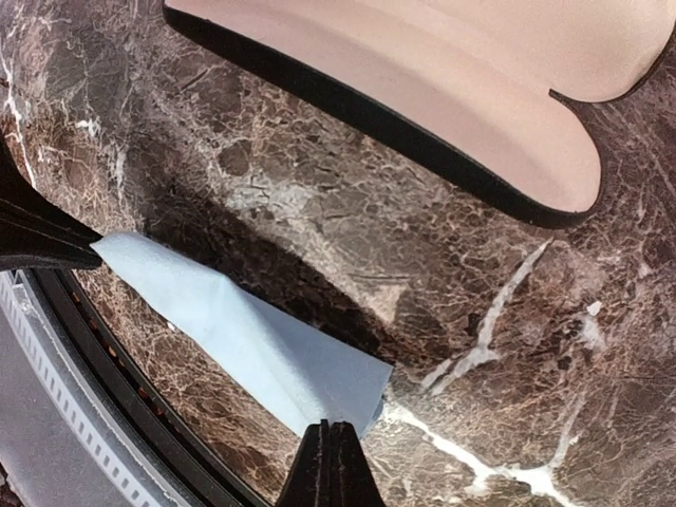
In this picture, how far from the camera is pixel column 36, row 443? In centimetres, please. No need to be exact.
25 centimetres
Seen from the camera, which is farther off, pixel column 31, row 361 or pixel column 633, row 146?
pixel column 31, row 361
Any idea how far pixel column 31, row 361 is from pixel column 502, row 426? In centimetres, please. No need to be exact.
34 centimetres
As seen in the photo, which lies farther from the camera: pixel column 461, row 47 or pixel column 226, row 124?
pixel column 226, row 124
